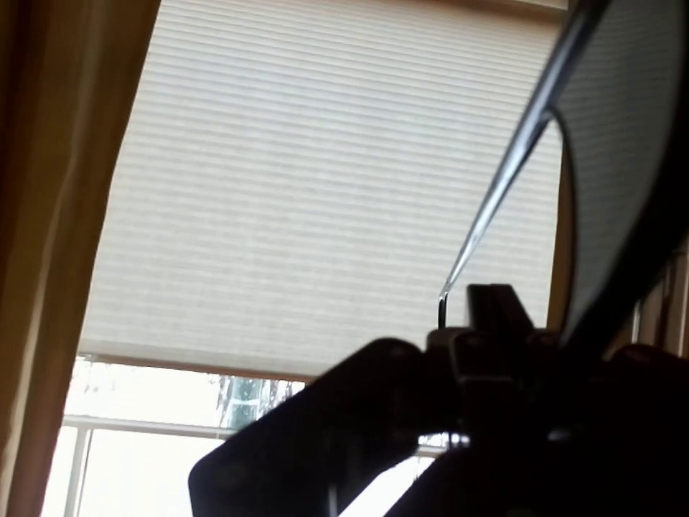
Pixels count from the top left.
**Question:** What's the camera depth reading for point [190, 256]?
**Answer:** approximately 1.075 m

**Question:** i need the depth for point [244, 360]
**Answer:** approximately 1.106 m

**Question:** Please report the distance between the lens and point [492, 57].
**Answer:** approximately 1.143 m

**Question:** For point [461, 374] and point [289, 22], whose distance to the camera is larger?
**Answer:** point [289, 22]

